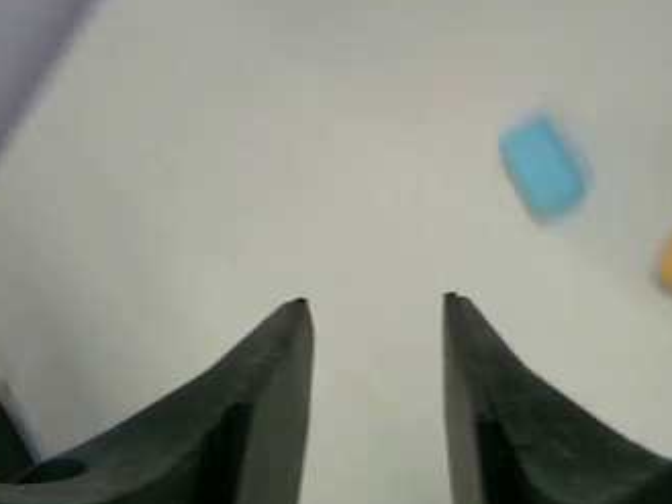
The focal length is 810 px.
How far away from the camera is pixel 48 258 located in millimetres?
537

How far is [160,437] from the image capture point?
0.286 feet

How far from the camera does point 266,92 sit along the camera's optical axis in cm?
45.6

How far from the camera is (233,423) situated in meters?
0.090

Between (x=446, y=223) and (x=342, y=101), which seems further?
(x=342, y=101)

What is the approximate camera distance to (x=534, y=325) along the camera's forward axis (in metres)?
0.324

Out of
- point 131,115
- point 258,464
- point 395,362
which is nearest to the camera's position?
point 258,464

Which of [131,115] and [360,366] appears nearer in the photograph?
[360,366]

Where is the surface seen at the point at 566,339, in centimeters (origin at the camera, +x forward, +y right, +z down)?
(31.4, 9.1, 3.5)

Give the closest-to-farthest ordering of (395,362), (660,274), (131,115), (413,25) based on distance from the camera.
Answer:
(660,274)
(395,362)
(413,25)
(131,115)

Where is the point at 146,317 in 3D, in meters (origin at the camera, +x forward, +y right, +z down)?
(0.465, -0.105, 0.036)

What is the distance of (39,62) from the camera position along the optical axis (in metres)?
0.617

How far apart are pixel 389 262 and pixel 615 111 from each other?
0.399 feet

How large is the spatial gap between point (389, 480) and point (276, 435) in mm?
253

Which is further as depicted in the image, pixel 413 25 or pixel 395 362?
pixel 413 25

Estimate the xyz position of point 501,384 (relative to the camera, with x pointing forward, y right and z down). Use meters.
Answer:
(0.099, 0.020, 0.016)

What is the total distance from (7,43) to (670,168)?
485 millimetres

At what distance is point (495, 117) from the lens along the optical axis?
0.360 meters

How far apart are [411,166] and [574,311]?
11.0 centimetres

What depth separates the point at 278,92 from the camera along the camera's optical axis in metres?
0.450

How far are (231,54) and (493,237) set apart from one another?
0.221 meters

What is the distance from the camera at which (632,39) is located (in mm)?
329

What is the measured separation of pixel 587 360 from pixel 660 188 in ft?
0.239
